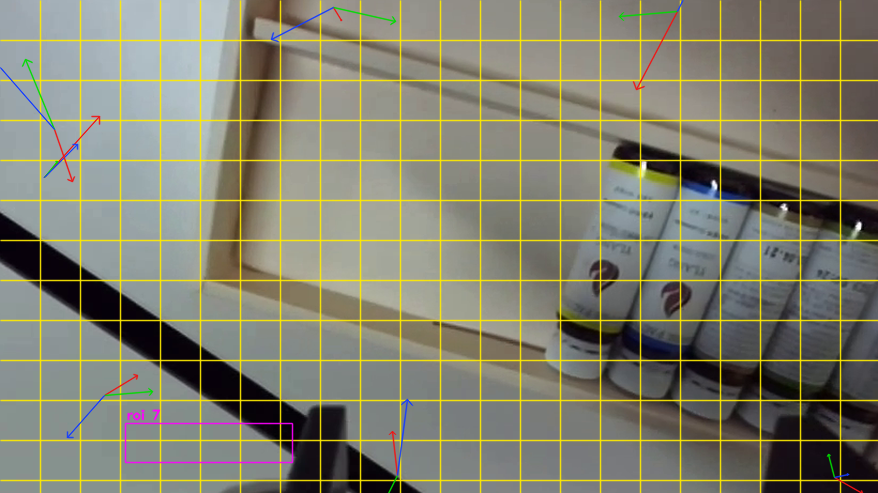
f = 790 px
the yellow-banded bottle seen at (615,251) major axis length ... 0.08m
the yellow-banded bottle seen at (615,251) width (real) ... 0.02m
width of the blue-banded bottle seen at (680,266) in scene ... 0.02m
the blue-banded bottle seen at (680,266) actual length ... 0.08m
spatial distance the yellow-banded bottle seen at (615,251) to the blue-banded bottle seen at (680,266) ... 0.02m
